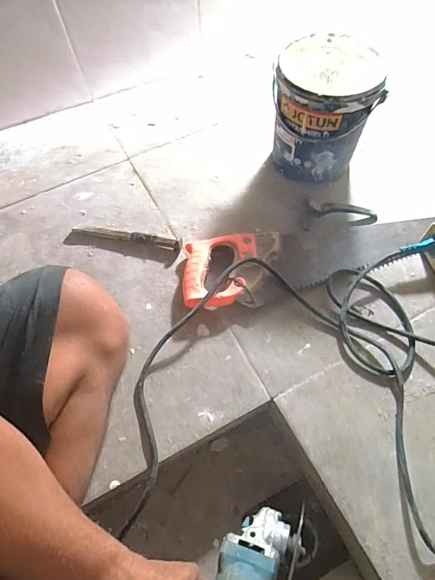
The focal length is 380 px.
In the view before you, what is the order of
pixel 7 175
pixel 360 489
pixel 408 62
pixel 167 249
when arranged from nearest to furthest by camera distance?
pixel 360 489
pixel 167 249
pixel 7 175
pixel 408 62

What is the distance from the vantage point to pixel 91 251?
60.8 centimetres

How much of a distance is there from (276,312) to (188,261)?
150 mm

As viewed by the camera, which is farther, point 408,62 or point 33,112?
point 408,62

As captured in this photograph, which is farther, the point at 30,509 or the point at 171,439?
the point at 171,439

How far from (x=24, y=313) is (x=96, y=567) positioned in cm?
23.0

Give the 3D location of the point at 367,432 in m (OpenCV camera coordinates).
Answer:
(0.185, 0.176, 0.468)

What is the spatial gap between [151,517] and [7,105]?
0.779m

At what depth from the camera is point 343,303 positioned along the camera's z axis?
1.725 feet

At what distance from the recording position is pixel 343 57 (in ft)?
1.997

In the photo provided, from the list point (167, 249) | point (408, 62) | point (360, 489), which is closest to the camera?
point (360, 489)

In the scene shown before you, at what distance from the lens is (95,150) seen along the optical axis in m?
0.723

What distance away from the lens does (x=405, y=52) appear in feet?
3.107

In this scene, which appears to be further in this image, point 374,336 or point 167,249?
point 167,249

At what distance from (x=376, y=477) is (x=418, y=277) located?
294mm

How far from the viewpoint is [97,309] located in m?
0.393

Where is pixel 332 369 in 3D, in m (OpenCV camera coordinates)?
(0.155, 0.107, 0.508)

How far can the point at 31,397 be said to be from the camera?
33.7 centimetres

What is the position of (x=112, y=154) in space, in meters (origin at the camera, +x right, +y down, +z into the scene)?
(-0.199, -0.258, 0.720)

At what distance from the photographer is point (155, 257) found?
596mm

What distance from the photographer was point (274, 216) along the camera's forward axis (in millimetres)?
620

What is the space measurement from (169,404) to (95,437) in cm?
12.2

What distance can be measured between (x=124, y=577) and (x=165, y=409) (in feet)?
0.612
